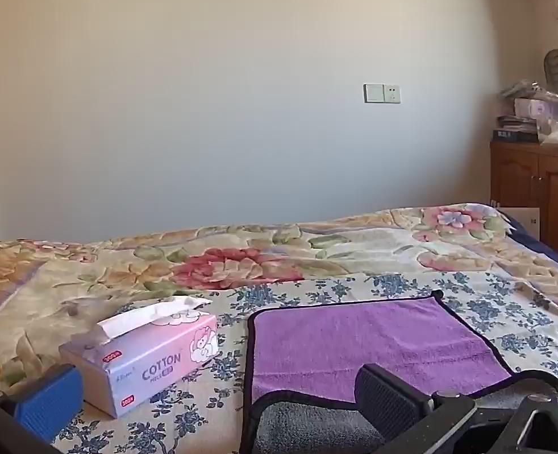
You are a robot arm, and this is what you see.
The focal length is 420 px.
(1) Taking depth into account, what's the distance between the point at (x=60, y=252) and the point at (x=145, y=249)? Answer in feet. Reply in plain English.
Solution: Close to 0.7 feet.
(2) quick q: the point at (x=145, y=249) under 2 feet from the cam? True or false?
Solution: False.
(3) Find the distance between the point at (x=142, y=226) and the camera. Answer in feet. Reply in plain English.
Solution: Roughly 6.0 feet.
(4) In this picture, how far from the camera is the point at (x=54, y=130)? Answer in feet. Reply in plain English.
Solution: About 5.6 feet.
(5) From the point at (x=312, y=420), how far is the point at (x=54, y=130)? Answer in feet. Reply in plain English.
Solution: Just about 6.0 feet.
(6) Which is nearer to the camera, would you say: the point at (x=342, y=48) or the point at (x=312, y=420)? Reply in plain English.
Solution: The closer one is the point at (x=312, y=420).
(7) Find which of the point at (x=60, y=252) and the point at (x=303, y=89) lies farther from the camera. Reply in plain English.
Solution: The more distant is the point at (x=303, y=89).
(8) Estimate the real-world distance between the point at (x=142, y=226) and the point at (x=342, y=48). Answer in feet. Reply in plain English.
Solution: Around 4.0 feet, point to point.
